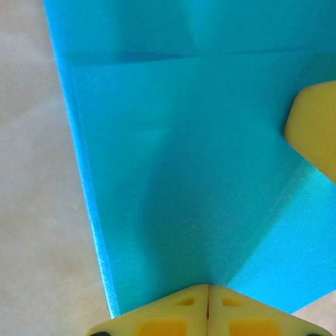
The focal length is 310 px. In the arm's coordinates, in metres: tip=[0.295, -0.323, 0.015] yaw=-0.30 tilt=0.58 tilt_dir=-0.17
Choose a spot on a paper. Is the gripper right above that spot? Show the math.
Paper: at (195, 156)
Where the gripper would land: (206, 299)
Error right in the image ≈ -0.004 m
Error up in the image ≈ 0.046 m
Image right, in the arm's axes = (cos(yaw), sin(yaw)) = (cos(-0.30), sin(-0.30)) = (0.955, -0.296)
Image up, in the arm's axes = (-sin(yaw), cos(yaw)) = (0.296, 0.955)
Move = error right * image right + error up * image up = -0.004 * (0.955, -0.296) + 0.046 * (0.296, 0.955) = (0.010, 0.045) m
Target = tip + move = (0.295, -0.323) + (0.010, 0.045) = (0.305, -0.278) m
Distance to move = sqrt(0.010^2 + 0.045^2) = 0.046 m
Lined up (within 0.02 m)? 0.046 >= 0.02, so no
